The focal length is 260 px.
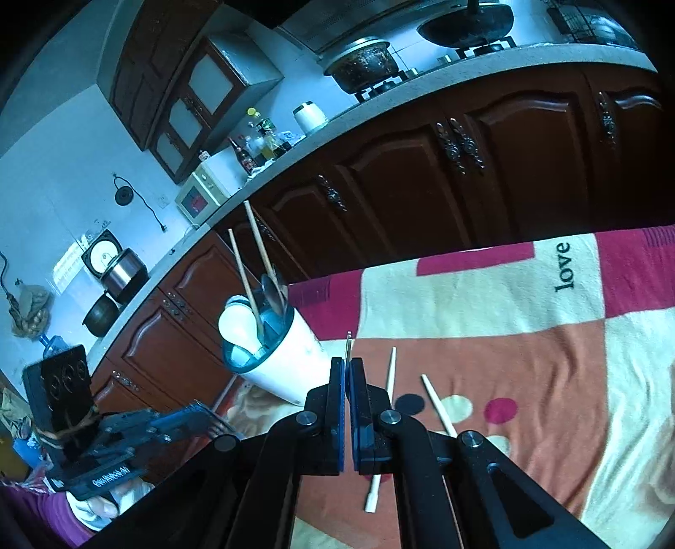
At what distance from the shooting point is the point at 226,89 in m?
0.83

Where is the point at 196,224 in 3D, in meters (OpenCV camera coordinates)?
(-0.985, -0.517, 1.546)

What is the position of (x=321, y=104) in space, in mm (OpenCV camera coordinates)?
(-91, -976, 1030)

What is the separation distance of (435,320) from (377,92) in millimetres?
812

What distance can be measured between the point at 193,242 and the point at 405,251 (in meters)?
1.01

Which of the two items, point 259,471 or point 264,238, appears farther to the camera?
point 264,238

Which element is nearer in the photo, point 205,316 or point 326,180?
point 326,180

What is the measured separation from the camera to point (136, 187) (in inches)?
49.90

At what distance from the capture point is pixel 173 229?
1495mm

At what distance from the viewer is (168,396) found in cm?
99.1

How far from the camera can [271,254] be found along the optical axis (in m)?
1.17

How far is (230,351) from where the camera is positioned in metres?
0.34

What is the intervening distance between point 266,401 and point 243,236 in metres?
0.95

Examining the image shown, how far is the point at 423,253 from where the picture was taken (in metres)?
0.82

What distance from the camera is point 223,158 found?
4.087ft

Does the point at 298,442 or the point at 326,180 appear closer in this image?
the point at 298,442

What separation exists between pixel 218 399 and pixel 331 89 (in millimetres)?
1660

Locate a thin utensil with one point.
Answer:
(349, 344)
